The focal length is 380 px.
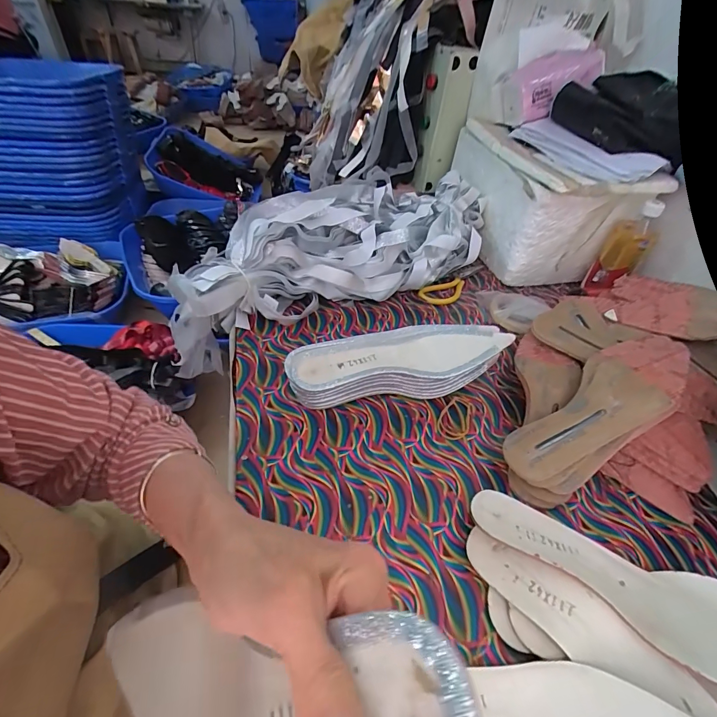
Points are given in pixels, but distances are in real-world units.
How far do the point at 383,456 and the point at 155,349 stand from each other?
36.73 inches

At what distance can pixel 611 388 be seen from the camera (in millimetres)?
439

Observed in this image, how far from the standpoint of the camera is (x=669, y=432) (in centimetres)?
44.8

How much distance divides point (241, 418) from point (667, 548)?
0.491 metres

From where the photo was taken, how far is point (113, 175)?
1.759m

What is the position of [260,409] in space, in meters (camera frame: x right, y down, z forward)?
(-0.124, 0.064, 0.477)

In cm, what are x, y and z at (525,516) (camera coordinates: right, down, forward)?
(16.6, 15.8, 38.4)

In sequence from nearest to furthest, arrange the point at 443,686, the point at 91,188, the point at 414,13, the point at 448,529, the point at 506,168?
the point at 443,686, the point at 448,529, the point at 506,168, the point at 414,13, the point at 91,188

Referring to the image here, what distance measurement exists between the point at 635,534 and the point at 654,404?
14.2 centimetres

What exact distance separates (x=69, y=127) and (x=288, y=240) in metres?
1.856

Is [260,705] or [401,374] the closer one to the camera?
[260,705]

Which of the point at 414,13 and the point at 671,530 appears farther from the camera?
the point at 414,13

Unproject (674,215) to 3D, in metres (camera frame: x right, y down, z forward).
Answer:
(0.530, -0.240, 0.633)

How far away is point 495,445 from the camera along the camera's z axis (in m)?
0.475

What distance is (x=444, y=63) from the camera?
2.612 ft

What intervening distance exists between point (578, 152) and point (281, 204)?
0.526 metres

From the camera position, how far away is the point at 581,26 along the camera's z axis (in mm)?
690

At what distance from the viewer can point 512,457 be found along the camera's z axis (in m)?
0.429

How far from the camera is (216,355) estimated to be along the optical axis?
0.629 meters

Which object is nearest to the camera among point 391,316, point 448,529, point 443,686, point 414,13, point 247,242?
point 443,686

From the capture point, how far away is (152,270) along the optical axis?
1.402 m

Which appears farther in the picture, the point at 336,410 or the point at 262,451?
the point at 336,410

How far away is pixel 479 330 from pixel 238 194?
2.366 metres
